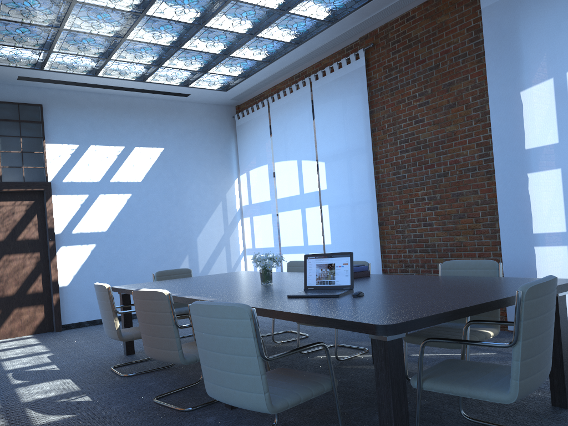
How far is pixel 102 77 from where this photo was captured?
7846 mm

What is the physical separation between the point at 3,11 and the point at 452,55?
5.17m

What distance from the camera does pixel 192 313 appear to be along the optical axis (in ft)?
8.93

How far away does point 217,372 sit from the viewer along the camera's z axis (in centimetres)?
263

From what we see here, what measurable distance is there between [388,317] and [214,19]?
506 centimetres

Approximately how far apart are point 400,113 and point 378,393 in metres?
4.91

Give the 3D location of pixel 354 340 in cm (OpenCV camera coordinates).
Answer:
(80, 123, 557)

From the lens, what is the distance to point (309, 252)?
323 inches

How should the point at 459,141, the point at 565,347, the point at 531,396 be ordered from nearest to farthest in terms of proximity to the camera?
the point at 565,347, the point at 531,396, the point at 459,141

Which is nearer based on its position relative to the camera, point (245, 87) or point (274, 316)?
point (274, 316)

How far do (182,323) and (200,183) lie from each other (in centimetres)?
297

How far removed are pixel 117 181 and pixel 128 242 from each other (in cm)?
109

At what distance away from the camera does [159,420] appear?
11.5 feet

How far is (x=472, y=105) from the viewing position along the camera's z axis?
221 inches

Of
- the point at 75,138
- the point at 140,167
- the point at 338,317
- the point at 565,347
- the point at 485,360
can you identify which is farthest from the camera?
the point at 140,167

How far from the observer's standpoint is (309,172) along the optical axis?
8069mm

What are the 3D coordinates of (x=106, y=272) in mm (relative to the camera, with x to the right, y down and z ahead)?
(-3071, 682, 8491)

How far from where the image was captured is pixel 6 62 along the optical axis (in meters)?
6.96

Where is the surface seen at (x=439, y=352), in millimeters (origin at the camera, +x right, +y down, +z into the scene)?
(1508, 1162, 4763)

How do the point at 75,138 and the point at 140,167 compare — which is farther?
the point at 140,167

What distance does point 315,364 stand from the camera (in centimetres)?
468

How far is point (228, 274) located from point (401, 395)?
4.22 metres

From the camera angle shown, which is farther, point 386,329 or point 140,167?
point 140,167
